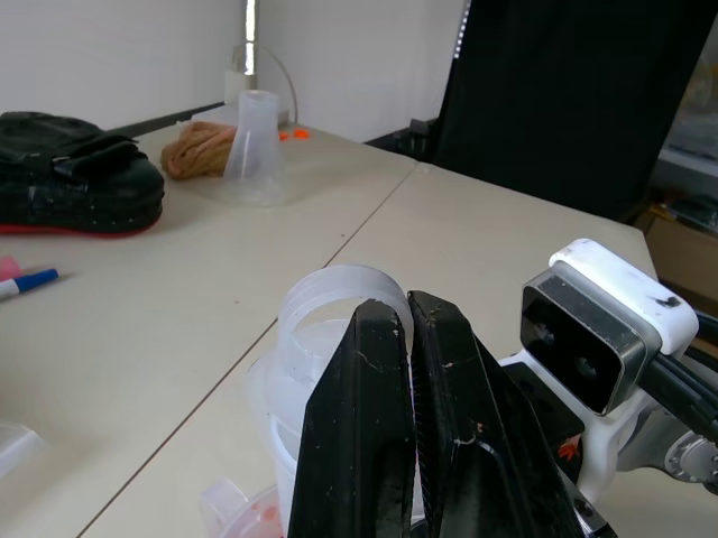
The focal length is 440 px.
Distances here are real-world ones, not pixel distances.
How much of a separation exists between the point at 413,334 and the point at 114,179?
0.44 meters

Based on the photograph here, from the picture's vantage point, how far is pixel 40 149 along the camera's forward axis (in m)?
0.42

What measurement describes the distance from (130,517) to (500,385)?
25.9 centimetres

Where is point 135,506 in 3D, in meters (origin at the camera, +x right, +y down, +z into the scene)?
(-0.126, 0.133, 0.249)

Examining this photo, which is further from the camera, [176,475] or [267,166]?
[267,166]

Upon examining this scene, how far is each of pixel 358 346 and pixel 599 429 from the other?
13.3 cm

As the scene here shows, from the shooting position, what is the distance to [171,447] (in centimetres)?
28.1

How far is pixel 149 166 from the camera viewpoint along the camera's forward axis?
0.48 meters

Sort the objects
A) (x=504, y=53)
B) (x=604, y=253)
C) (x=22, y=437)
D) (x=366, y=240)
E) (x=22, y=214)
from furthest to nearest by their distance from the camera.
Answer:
(x=504, y=53) > (x=366, y=240) > (x=22, y=214) > (x=22, y=437) > (x=604, y=253)

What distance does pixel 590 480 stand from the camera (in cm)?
16.3

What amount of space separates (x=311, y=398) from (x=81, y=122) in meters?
0.56

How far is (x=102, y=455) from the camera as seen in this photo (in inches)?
10.54

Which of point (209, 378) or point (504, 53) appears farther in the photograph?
point (504, 53)

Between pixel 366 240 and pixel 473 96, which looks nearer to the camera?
pixel 366 240

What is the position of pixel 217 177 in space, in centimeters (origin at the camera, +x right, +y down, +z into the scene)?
(-18.8, -12.8, 59.3)

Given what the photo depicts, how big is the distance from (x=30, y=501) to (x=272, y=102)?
0.44 meters

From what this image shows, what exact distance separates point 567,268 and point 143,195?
0.43 meters

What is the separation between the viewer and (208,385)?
32.5 centimetres

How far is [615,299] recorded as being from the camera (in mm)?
133

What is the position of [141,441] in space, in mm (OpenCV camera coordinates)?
(-138, 108, 281)

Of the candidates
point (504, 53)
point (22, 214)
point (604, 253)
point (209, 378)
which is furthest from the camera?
point (504, 53)

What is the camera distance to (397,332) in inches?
3.01

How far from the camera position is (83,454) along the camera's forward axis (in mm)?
266
